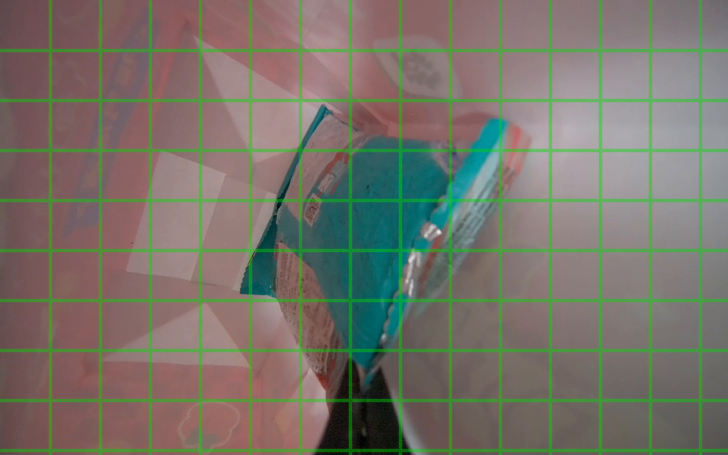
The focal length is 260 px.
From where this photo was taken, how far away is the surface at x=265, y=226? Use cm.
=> 20.1
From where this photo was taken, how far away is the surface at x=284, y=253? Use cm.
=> 15.5
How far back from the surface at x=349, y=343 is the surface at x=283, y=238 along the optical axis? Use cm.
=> 6.9
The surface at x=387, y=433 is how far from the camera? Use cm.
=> 6.1
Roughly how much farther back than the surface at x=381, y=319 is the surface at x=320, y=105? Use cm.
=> 9.8
